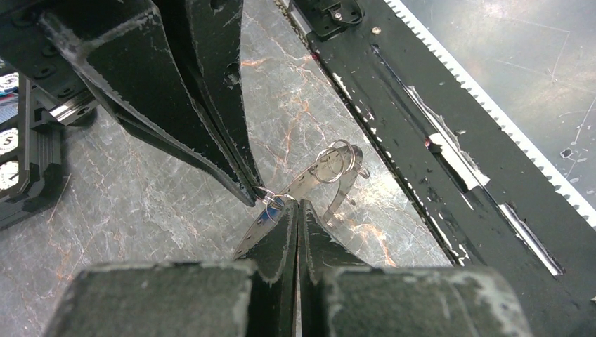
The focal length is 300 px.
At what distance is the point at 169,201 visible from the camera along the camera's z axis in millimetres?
370

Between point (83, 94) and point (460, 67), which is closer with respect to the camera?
point (83, 94)

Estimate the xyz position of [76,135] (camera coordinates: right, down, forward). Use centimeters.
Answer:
(-33.0, -5.0, 43.9)

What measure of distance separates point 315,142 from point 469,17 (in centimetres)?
24.4

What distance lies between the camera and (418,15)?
38.3 cm

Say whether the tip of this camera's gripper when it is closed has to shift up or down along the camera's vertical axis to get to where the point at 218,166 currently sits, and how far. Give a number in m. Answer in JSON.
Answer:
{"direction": "up", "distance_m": 0.020}

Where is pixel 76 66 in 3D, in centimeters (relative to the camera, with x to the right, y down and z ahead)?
(-5.0, -2.3, 6.6)

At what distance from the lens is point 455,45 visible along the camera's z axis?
0.358 metres

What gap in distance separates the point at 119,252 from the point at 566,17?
0.582 m

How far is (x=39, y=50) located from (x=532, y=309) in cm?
35.3

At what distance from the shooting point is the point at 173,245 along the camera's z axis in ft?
1.146

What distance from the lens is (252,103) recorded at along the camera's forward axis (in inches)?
15.46

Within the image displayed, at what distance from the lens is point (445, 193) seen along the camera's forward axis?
0.306 metres

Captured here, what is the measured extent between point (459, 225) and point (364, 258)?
0.318ft

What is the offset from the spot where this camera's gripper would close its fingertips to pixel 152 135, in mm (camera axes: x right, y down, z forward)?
(-72, -36, 0)

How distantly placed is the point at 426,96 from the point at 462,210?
0.432 ft

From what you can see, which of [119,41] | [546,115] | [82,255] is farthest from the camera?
[82,255]

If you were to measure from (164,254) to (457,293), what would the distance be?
0.371 meters

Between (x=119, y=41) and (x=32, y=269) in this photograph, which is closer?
(x=119, y=41)

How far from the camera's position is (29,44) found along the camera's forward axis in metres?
0.069

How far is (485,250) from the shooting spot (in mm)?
281

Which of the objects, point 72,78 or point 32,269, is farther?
point 32,269

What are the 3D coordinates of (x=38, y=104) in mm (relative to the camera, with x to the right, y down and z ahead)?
(-355, -88, 404)

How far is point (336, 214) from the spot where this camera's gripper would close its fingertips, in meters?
0.178

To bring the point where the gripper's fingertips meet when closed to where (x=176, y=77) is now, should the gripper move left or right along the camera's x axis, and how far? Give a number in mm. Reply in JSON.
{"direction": "left", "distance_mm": 36}

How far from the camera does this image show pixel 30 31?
2.61 inches

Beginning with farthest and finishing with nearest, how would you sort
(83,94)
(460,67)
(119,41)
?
1. (460,67)
2. (83,94)
3. (119,41)
